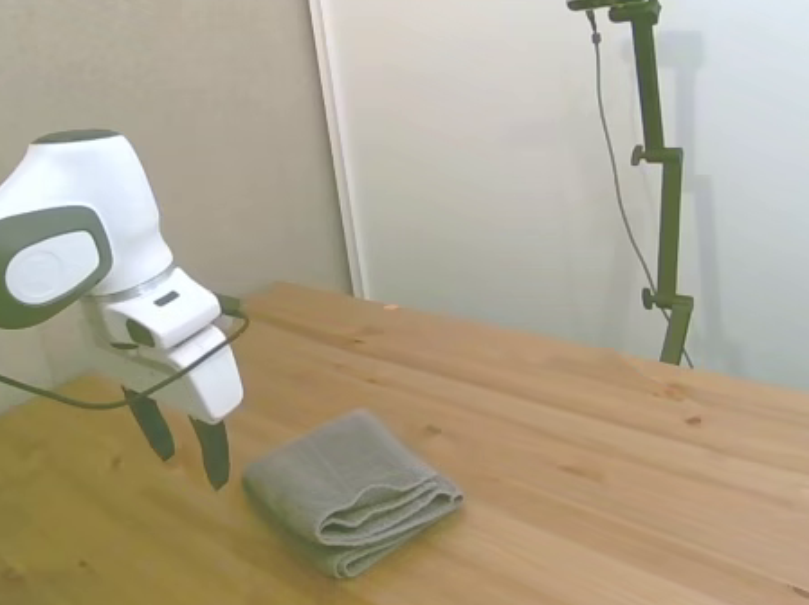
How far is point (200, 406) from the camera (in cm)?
60.2
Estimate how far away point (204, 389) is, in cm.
58.9
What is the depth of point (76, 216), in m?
0.541
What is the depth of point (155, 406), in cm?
71.5
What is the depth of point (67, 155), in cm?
55.6
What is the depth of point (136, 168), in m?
0.595
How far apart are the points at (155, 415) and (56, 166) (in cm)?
29.3
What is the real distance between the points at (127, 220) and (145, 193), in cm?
2.9
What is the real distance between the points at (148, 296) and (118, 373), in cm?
13.1
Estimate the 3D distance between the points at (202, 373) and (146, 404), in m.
0.157
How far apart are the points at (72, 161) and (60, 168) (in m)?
0.011
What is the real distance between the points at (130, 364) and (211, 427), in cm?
9.7
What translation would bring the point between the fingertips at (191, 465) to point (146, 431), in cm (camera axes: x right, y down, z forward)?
-4.8, -3.1, 0.9
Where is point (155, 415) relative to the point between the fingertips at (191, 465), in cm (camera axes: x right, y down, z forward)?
-3.9, -4.7, 1.0
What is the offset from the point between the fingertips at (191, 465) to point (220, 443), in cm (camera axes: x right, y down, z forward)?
3.9, -3.6, -4.4
